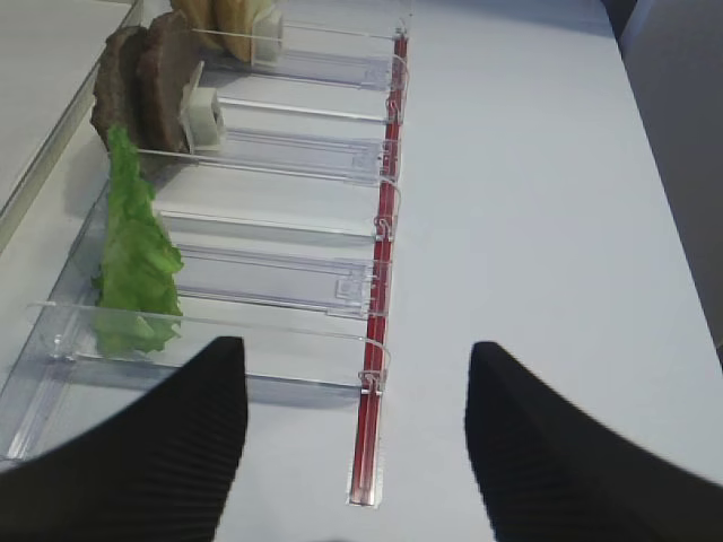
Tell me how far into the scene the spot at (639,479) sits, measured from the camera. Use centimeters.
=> roughly 6.8 centimeters
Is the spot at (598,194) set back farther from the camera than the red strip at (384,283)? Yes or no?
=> yes
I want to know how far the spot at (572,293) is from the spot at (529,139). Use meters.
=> roughly 0.140 meters
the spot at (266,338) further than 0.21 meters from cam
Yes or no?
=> yes
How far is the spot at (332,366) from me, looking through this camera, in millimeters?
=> roughly 306 millimeters
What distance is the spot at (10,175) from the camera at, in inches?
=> roughly 14.5 inches
